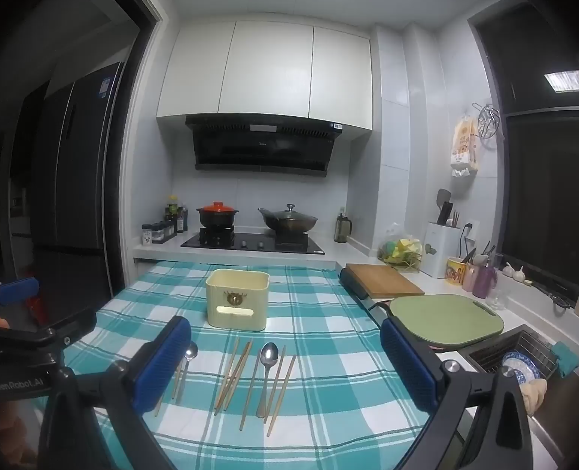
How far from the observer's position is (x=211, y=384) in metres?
0.354

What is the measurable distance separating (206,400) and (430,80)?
157.7 cm

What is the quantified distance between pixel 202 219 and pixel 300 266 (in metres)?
0.628

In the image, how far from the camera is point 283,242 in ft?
4.294

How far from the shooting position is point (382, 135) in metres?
1.084

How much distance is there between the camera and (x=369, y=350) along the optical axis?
497 millimetres

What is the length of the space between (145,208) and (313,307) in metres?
1.027

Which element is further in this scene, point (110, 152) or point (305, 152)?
point (305, 152)

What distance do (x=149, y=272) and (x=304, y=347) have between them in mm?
733

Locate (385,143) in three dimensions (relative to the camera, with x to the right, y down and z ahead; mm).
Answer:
(516, -498, 1092)

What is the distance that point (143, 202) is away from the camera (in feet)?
3.504

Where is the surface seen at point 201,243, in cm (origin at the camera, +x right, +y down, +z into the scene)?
(-47.5, 4.1, 118.7)

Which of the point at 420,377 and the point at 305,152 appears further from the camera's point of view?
the point at 305,152

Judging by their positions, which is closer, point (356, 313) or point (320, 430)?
point (320, 430)

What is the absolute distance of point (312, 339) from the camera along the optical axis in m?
0.545

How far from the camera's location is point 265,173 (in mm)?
1542

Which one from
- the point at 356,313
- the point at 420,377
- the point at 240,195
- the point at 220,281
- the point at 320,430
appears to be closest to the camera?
the point at 420,377

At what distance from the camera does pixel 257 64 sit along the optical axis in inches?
41.27

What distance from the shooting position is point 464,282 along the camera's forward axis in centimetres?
76.8

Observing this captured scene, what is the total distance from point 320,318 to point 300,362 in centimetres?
21.0

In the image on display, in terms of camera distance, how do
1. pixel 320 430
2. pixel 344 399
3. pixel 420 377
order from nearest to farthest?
pixel 420 377, pixel 320 430, pixel 344 399

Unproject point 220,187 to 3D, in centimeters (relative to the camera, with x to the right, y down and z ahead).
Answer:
(-47.8, -33.4, 152.7)

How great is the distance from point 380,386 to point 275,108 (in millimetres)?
1272
